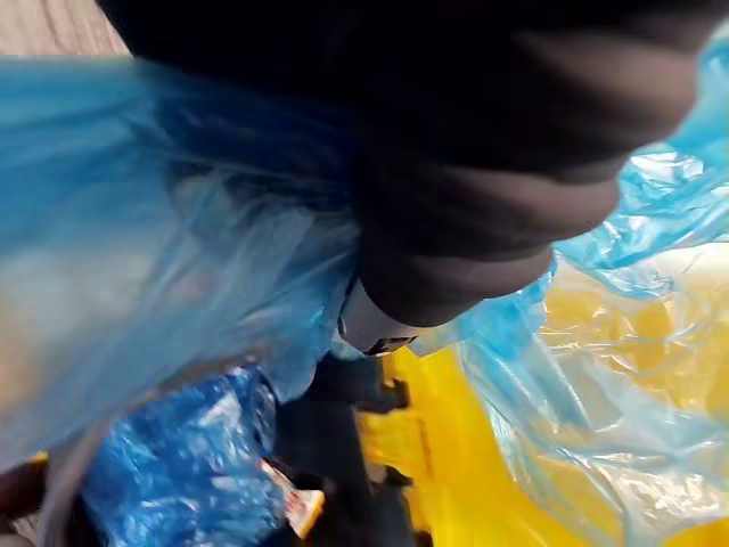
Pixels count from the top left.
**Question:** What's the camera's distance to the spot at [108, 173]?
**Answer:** 11.5 centimeters

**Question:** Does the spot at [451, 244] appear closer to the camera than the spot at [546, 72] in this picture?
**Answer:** No

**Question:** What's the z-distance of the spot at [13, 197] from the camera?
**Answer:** 10.5 centimeters

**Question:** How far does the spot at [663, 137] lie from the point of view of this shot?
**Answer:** 7.0 centimeters

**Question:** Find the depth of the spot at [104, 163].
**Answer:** 11.3 centimeters

